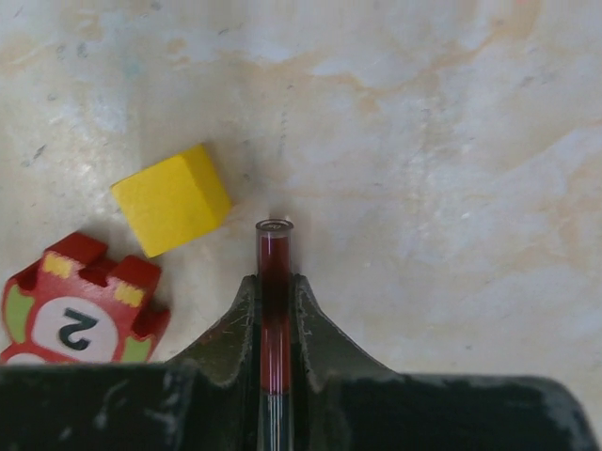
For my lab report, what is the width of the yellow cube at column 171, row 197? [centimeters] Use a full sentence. The yellow cube at column 171, row 197 has a width of 3.2 cm.
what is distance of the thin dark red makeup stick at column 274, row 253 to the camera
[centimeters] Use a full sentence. The z-distance from the camera to the thin dark red makeup stick at column 274, row 253 is 13.6 cm.
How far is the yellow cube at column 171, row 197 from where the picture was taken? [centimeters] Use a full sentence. The range from the camera to the yellow cube at column 171, row 197 is 12.0 cm.
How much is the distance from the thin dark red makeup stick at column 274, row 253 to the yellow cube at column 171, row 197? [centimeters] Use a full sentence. The 3D distance between the thin dark red makeup stick at column 274, row 253 and the yellow cube at column 171, row 197 comes to 3.8 cm.
